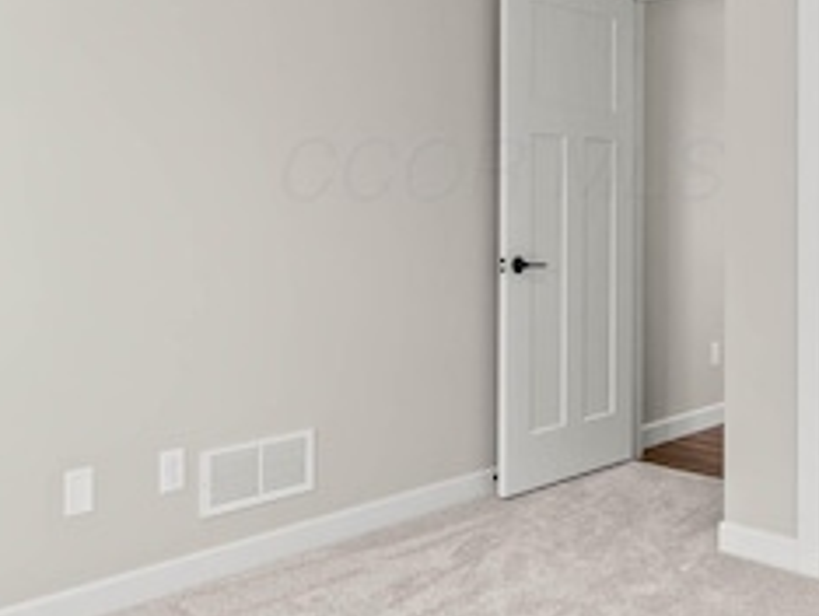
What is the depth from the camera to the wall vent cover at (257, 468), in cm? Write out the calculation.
Opposite edges: (198, 486), (315, 460)
True size across the view ≈ 36.9 cm
Size in the image = √((315 - 198)² + (486 - 460)²) = 120 px
Focal length ≈ 1090 px
Depth = focal length × true size / size in the image = 1090 × 36.9 / 120 = 335.2 cm
